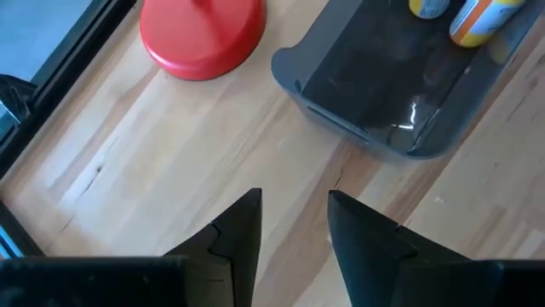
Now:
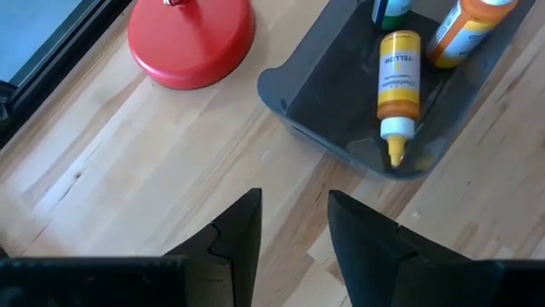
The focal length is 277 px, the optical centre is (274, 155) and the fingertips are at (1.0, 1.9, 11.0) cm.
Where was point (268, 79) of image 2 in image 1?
[282, 59]
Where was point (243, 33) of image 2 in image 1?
[255, 19]
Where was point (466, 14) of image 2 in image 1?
out of view
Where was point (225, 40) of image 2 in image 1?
[237, 28]
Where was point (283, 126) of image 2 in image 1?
[299, 109]
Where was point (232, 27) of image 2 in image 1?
[243, 13]
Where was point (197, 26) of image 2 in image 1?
[207, 14]
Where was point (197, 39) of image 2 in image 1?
[208, 28]
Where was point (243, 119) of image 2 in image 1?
[258, 108]
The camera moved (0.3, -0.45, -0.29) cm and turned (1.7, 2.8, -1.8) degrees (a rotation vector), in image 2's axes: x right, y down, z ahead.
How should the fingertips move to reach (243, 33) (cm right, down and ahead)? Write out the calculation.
Match in image 1: (255, 19)
Lens distortion: small
Without the rotation = (255, 19) rotated by (-1.7, -2.8, 1.8) degrees = (246, 28)
Shift in y = 28 - 33 = -5 px, too small to triangulate
Depth by eye ~ 29.5 cm
Right of the camera = (x - centre x) * depth / focal length = (243 - 274) * 29.5 / 277 = -3.3 cm
Down from the camera = (y - centre y) * depth / focal length = (33 - 155) * 29.5 / 277 = -13.0 cm
Offset = (right, down, depth) - fingertips = (-3.3, -13.0, 29.5) - (1.0, 1.9, 11.0) = (-4.3, -14.9, 18.5) cm
Is that point where the fingertips would close? no
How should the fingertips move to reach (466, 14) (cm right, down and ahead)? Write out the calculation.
Match in image 1: out of view, so can't triangulate
Depth by eye ~ 20.5 cm
Right of the camera ~ 14.4 cm
Down from the camera ~ -10.7 cm
Offset = (right, down, depth) - fingertips = (14.4, -10.7, 20.5) - (1.0, 1.9, 11.0) = (13.4, -12.6, 9.5) cm
Is that point where the fingertips would close? no
